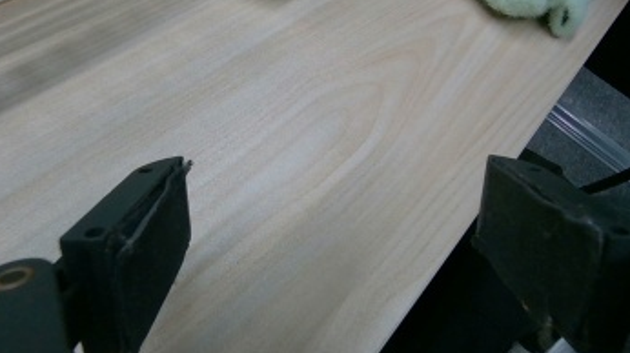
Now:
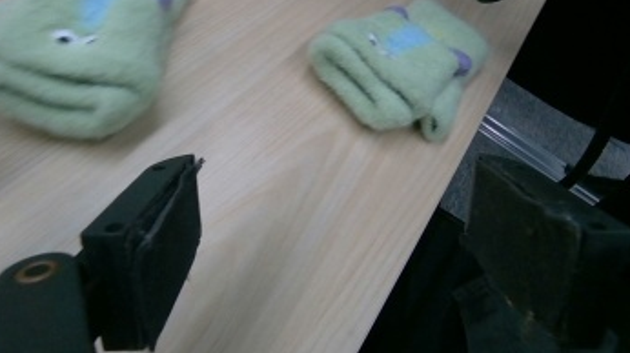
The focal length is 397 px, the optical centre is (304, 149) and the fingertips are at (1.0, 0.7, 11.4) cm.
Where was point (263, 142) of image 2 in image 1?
[401, 13]
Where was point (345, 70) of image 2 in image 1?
out of view
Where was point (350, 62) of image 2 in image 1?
out of view
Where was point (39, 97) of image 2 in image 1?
out of view
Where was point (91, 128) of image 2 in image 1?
out of view
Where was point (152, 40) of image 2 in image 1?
out of view
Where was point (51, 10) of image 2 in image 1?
out of view
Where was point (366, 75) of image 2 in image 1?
out of view
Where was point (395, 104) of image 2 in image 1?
out of view
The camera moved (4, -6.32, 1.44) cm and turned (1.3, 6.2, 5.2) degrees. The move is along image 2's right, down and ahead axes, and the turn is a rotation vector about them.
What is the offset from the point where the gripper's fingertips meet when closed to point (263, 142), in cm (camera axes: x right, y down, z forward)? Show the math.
Match in image 1: (401, 13)
Lens distortion: small
Without the rotation = (401, 13) rotated by (-1.3, -6.2, -5.2) degrees = (344, 19)
Disparity in y = 19 − 142 = -123 px
Pixels from centre = 19 − 149 = -130 px
Depth = (focal length × move down − pixels from centre × move ahead) / disparity = (397 × (-6.32) − (-130) × 1.44) / (-123) = (-2509.04 − (-187.2)) / (-123) = -2321.84 / (-123) = 18.9 cm
Right of the camera = (x − centre x) × depth / focal length = (263 − 304) × 18.9 / 397 = -2.0 cm
Down from the camera = (y − centre y) × depth / focal length = (142 − 149) × 18.9 / 397 = -0.3 cm
Offset = (right, down, depth) − fingertips = (-2.0, -0.3, 18.9) − (1.0, 0.7, 11.4) = (-3.0, -1.0, 7.5) cm
Would the fingertips close on that exact spot? no
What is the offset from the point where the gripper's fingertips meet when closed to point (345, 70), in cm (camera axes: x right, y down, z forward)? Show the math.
Match in image 1: out of view, so can't triangulate
Estimated depth ≈ 20.7 cm
Right of the camera = (x − centre x) × depth / focal length = (345 − 304) × 20.7 / 397 = 2.1 cm
Down from the camera = (y − centre y) × depth / focal length = (70 − 149) × 20.7 / 397 = -4.1 cm
Offset = (right, down, depth) − fingertips = (2.1, -4.1, 20.7) − (1.0, 0.7, 11.4) = (1.1, -4.8, 9.3) cm
Would the fingertips close on that exact spot? no
